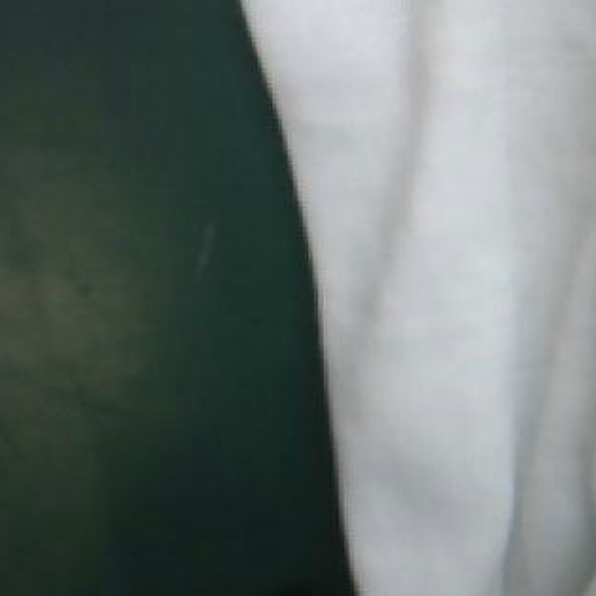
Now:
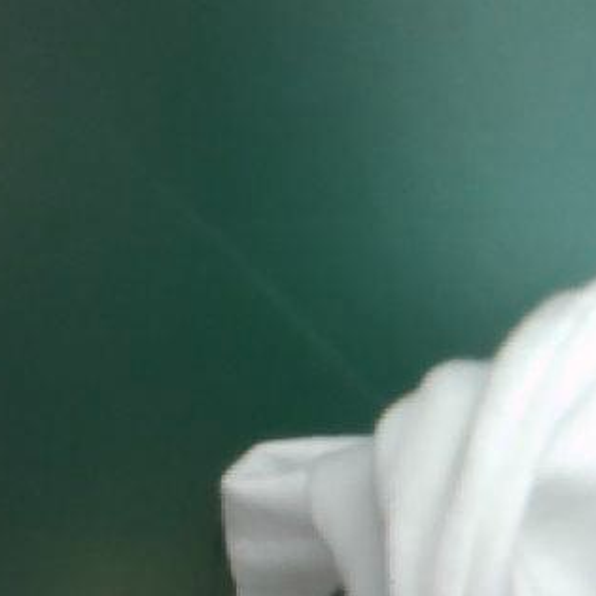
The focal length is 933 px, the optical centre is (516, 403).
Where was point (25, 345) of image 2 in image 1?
out of view
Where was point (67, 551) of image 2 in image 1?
out of view
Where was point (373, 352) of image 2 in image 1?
out of view
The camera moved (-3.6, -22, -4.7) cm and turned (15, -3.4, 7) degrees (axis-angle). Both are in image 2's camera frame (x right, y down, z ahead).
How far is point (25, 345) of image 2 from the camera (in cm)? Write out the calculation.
Same point in image 1: out of view, so can't triangulate
Depth ≈ 15.5 cm
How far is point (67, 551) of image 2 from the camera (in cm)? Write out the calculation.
Same point in image 1: out of view, so can't triangulate
Depth ≈ 15.6 cm
